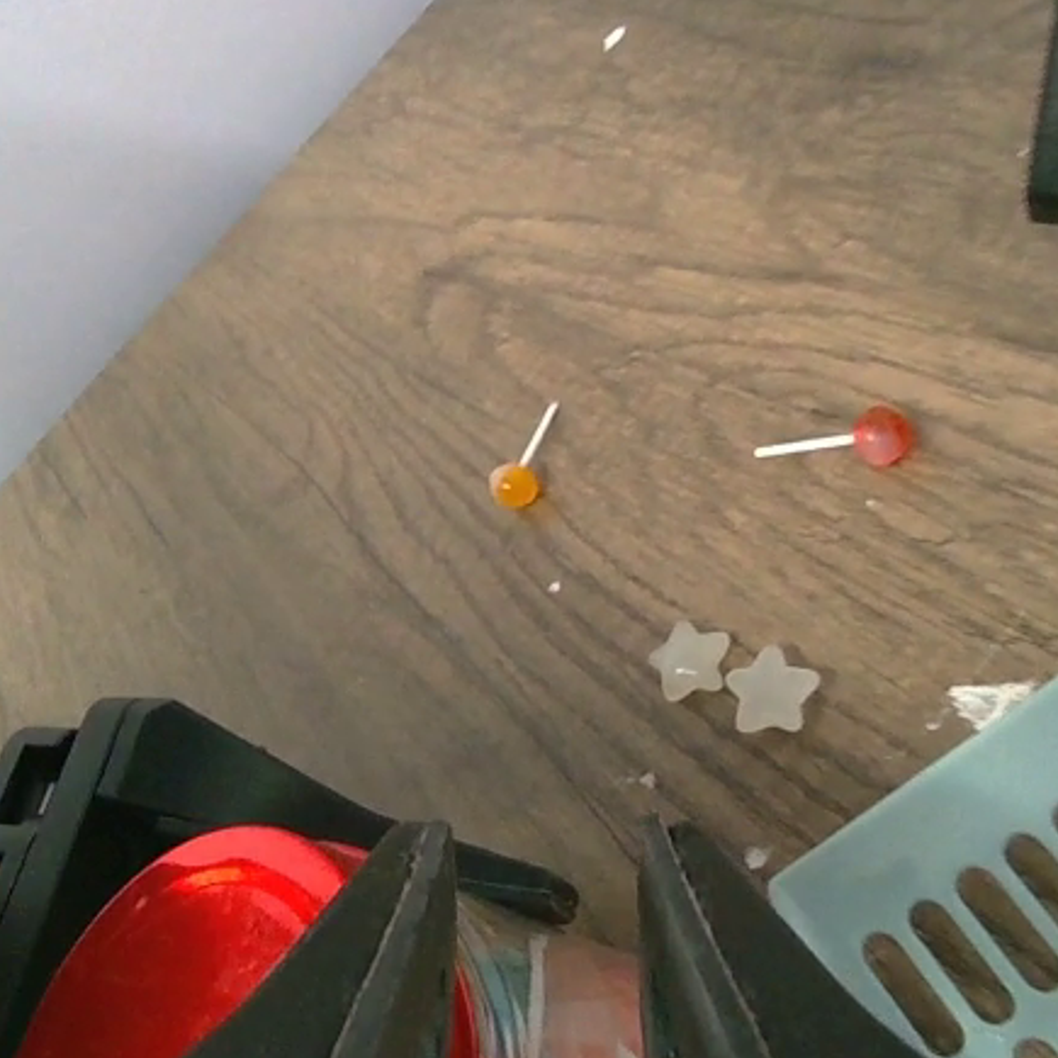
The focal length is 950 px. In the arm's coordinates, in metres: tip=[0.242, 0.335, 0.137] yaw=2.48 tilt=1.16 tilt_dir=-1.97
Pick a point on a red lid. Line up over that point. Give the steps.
Red lid: at (188, 937)
Spot straight below the gripper: (878, 1055)
Error right in the image ~ -0.052 m
Error up in the image ~ 0.000 m
Image right, in the arm's axes = (cos(yaw), sin(yaw)) = (cos(2.48), sin(2.48)) = (-0.789, 0.614)
Image up, in the arm's axes = (-sin(yaw), cos(yaw)) = (-0.614, -0.789)
Move = error right * image right + error up * image up = -0.052 * (-0.789, 0.614) + 0.000 * (-0.614, -0.789) = (0.041, -0.032) m
Target = tip + move = (0.242, 0.335) + (0.041, -0.032) = (0.283, 0.303) m
Distance to move = sqrt(0.041**2 + (-0.032)**2) = 0.052 m
Lined up already (within 0.02 m)? 0.052 >= 0.02, so no
